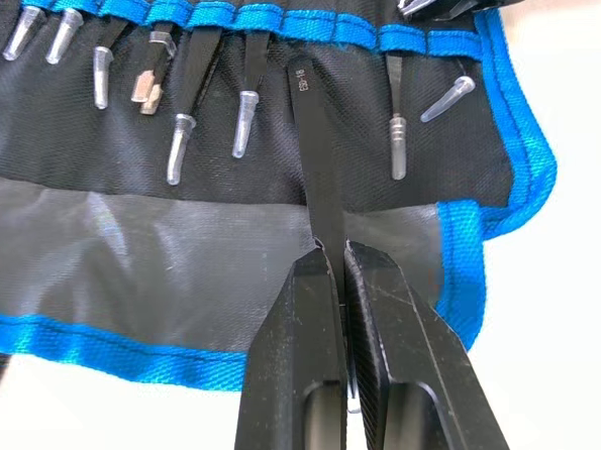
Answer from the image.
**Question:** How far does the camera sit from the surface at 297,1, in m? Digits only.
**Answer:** 0.158

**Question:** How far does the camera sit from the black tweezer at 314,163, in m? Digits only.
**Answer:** 0.118

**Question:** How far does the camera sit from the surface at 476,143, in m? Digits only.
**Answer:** 0.141

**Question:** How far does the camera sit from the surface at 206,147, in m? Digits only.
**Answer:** 0.137

